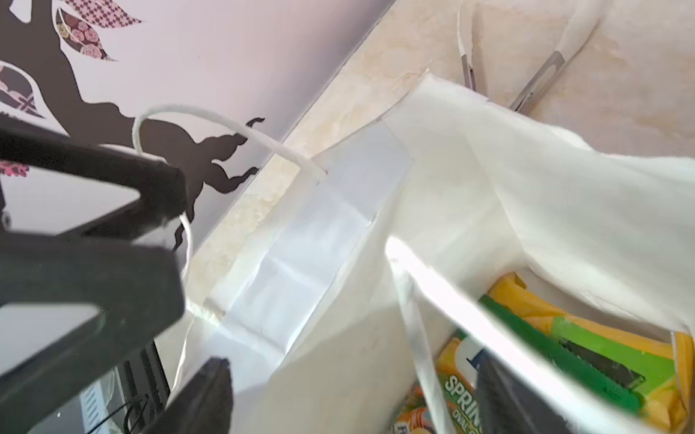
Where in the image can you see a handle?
(466, 308)

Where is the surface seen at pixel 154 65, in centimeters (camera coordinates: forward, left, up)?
(53.6, 26.8, 19.8)

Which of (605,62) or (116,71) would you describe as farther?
(116,71)

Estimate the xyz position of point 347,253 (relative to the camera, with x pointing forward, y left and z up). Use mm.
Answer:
(204, 0, -15)

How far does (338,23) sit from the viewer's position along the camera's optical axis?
665 millimetres

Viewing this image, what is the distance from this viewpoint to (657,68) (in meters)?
0.376

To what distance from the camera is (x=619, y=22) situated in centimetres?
41.4

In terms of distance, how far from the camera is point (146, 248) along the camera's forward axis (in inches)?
3.48

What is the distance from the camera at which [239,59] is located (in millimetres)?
600

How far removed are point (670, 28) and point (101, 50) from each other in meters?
0.655

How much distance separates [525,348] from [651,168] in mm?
203

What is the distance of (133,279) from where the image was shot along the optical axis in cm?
8.7

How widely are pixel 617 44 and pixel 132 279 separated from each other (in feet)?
1.632

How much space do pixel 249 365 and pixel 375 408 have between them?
0.447ft

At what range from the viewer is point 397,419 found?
321 mm

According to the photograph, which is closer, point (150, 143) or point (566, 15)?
point (566, 15)

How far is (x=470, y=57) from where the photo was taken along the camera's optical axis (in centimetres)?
49.2

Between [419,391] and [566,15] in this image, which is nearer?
[419,391]
